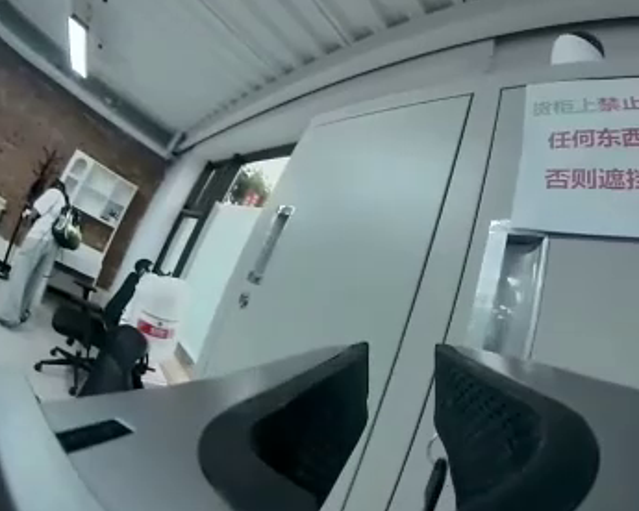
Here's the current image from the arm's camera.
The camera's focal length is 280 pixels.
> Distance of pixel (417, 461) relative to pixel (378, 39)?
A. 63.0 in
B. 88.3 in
A.
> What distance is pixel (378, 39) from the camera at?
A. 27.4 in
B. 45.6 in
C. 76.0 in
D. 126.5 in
B.
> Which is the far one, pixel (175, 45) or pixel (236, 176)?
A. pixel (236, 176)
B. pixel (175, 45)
A.
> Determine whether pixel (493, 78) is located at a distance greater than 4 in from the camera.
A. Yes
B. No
A.
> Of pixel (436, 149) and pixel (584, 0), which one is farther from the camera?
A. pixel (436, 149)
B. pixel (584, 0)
B.
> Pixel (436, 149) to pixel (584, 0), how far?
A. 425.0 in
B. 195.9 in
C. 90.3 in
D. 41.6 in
D.
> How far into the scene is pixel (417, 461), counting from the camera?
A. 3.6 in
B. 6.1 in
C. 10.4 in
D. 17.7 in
B.
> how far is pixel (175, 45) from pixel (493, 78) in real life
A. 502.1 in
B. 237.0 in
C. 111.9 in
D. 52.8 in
C.
